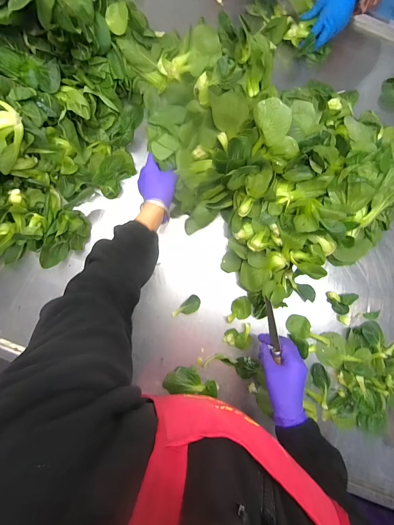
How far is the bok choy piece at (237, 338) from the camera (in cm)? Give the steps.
Opposite edges: (222, 338), (251, 338)
Real span ≈ 6.5 cm
Apparent span = 251 − 222 = 29 px
Focal length ≈ 270 px
Distance = focal length × real span / apparent span = 270 × 6.5 / 29 = 60.5 cm
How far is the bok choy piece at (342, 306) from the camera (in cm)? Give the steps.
Opposite edges: (345, 293), (346, 325)
Real span ≈ 7.5 cm
Apparent span = √((346 − 345)² + (325 − 293)²) = 32 px
Distance = focal length × real span / apparent span = 270 × 7.5 / 32 = 63.3 cm
